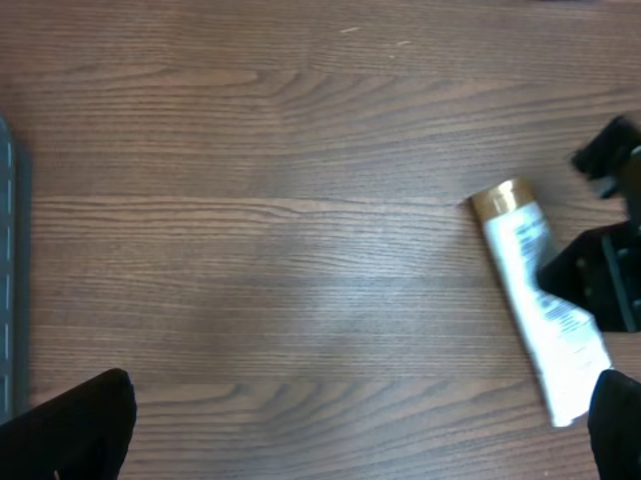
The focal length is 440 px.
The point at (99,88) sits 41 centimetres from the camera.
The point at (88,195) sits 40 centimetres from the camera.
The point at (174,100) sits 41 centimetres from the camera.
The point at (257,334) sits 38 centimetres from the camera.
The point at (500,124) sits 41 centimetres from the camera.
